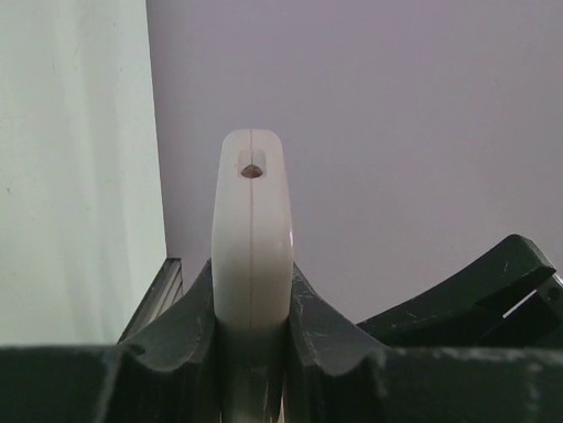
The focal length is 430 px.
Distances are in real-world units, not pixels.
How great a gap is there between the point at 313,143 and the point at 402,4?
0.813ft

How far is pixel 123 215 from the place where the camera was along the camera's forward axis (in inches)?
19.55

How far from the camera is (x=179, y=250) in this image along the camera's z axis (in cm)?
77.8

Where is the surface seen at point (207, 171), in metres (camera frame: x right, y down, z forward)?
(-0.127, -0.069, 0.732)

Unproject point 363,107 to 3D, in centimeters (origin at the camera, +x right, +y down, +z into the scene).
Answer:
(13.0, -16.7, 69.5)

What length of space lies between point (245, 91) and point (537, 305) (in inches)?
22.89

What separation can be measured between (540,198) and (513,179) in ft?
0.20

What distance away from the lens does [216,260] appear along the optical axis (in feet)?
0.30

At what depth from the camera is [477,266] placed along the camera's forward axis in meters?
0.20

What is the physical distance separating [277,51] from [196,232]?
339mm

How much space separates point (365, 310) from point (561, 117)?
450 mm

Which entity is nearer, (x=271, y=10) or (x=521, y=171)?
(x=271, y=10)

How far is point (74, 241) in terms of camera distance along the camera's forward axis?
367 millimetres

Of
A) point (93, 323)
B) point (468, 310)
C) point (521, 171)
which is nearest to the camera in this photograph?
point (468, 310)

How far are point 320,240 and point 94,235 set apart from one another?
0.43 meters

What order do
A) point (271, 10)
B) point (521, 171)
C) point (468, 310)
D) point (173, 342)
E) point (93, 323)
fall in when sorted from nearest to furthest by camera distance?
point (173, 342)
point (468, 310)
point (93, 323)
point (271, 10)
point (521, 171)

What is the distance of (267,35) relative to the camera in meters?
0.67

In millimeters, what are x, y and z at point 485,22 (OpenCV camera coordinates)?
(306, -284, 652)

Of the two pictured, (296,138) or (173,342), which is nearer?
(173,342)

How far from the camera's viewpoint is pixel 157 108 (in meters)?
0.70

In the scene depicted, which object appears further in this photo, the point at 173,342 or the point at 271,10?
the point at 271,10

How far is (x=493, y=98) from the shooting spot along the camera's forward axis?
2.244ft

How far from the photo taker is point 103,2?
42.7 centimetres
